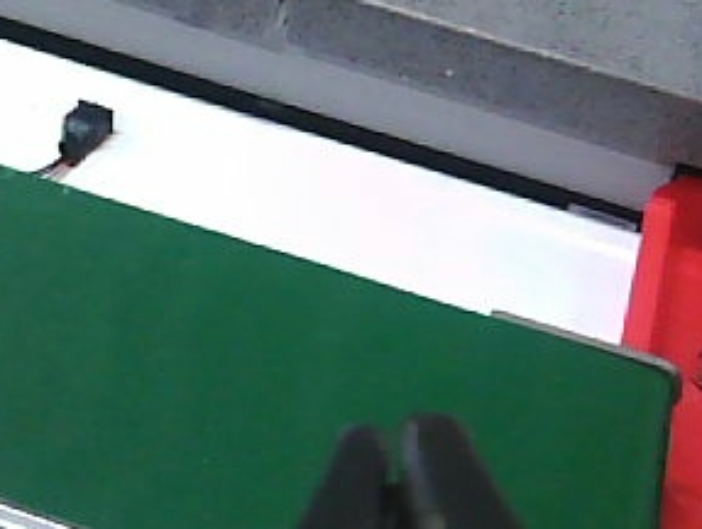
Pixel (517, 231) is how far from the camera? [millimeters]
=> 633 mm.
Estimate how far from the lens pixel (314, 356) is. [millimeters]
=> It's roughly 452 mm from the lens.
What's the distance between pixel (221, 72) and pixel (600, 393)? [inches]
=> Best guess: 12.4 in.
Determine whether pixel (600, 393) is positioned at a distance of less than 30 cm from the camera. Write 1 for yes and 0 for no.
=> 0
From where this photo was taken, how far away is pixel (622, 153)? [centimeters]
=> It's roughly 61.3 cm from the lens.
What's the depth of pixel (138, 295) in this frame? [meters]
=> Maybe 0.464 m.
